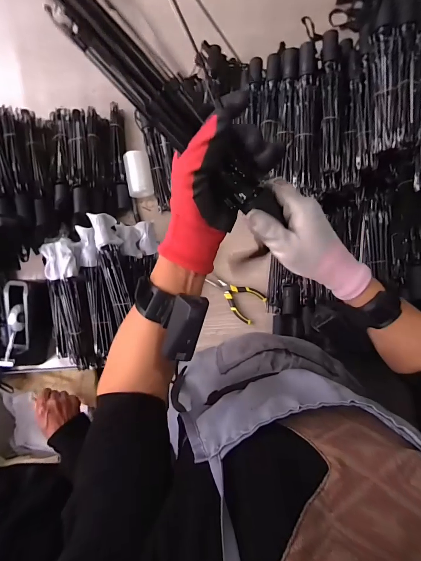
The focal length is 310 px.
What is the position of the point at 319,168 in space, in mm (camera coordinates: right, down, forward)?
(226, -232, 640)

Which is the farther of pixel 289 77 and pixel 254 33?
pixel 254 33

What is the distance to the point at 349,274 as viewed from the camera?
0.321 metres

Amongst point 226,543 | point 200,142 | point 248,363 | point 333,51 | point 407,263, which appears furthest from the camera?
point 333,51

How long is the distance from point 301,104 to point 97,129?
1.558 feet

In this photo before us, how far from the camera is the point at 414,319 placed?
1.085 ft

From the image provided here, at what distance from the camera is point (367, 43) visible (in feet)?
1.909

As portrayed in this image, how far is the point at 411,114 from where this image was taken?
1.783 feet

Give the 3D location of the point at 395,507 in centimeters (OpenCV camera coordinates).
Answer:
(12.5, 15.3, 20.8)

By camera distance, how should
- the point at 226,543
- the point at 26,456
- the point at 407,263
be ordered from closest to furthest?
the point at 226,543, the point at 407,263, the point at 26,456

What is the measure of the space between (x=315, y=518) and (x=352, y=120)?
0.675 m

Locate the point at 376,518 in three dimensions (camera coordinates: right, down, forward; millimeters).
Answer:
(109, 157, 203)

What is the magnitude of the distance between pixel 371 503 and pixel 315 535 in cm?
4.9

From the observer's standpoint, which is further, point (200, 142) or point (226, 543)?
point (200, 142)

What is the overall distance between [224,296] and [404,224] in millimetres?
402

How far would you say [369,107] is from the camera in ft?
1.936

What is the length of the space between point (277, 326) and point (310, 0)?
0.867 metres

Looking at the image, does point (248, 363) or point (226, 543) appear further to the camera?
point (248, 363)

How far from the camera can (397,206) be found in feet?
2.004

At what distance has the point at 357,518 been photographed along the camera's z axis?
20.4 centimetres

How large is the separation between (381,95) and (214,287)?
50.9 centimetres

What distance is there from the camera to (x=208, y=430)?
0.908ft

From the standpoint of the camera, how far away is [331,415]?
28.0 centimetres
